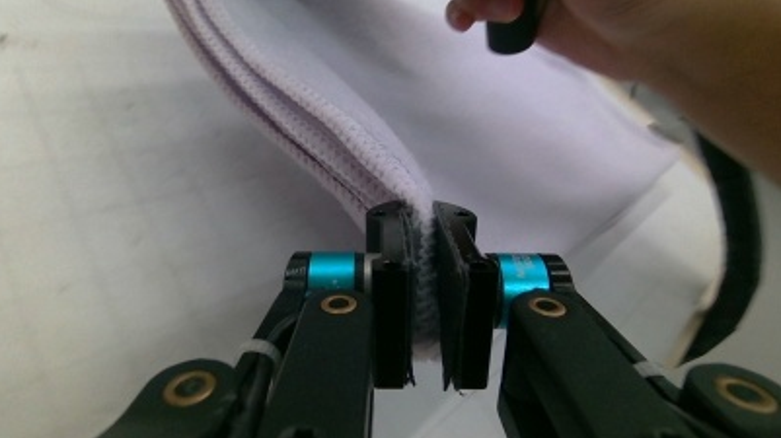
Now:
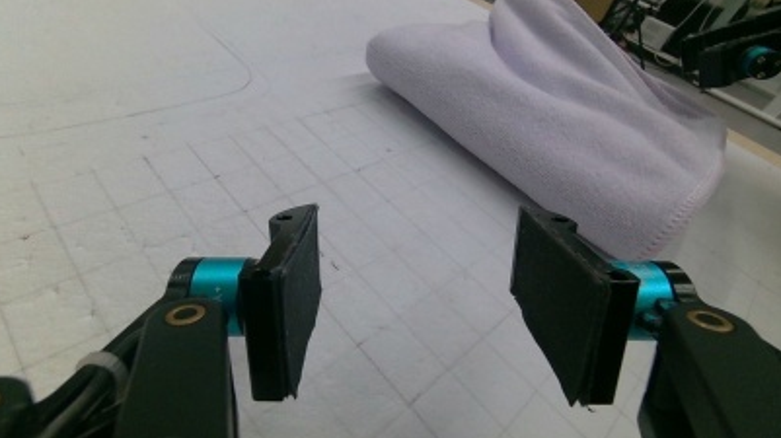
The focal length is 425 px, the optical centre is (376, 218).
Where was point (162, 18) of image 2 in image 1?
out of view
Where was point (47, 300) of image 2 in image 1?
[150, 158]
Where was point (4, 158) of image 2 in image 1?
[105, 37]
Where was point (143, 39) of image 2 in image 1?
out of view
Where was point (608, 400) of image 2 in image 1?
on the gripper
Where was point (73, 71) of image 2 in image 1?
out of view
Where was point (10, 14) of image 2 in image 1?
out of view
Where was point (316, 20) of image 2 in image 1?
out of view
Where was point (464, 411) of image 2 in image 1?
hidden
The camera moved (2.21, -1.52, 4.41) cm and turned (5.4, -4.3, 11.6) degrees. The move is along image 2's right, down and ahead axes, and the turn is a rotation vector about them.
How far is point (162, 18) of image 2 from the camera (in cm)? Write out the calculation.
Same point in image 1: out of view, so can't triangulate
Depth ~ 27.1 cm
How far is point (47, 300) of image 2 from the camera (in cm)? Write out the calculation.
Same point in image 1: (150, 158)
Lens distortion: small
Without the rotation = (150, 158) rotated by (-5.4, 4.3, -11.6) degrees = (187, 241)
Shift in x = 187 - 47 = 140 px
Pixels from centre = 187 - 376 = -189 px
Depth = (focal length * move right - pixels from centre * move ahead) / shift = (425 * 2.21 - (-189) * 4.41) / 140 = (939.25 - (-833.49)) / 140 = 1772.74 / 140 = 12.7 cm
